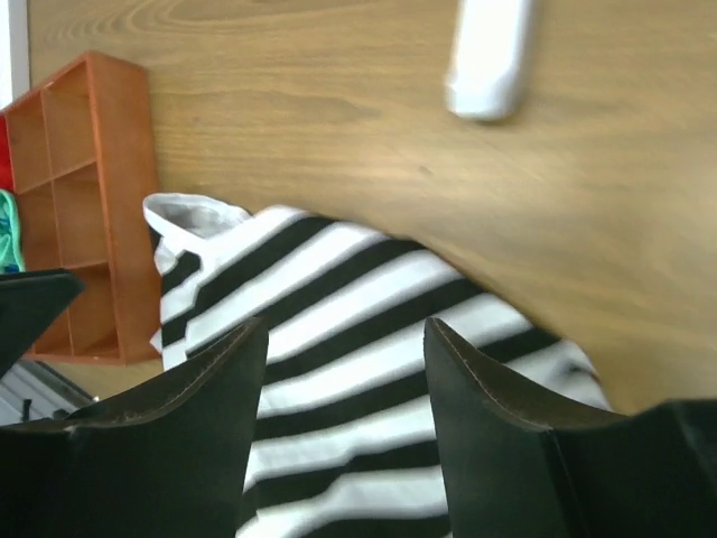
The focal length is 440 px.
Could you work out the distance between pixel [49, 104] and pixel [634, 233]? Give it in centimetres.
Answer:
48.2 cm
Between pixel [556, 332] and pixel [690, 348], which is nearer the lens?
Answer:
pixel [690, 348]
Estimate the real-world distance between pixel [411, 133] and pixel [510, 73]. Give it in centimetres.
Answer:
6.7 cm
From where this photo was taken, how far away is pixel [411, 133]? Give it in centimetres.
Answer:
26.0 cm
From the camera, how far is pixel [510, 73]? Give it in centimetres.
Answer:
21.0 cm
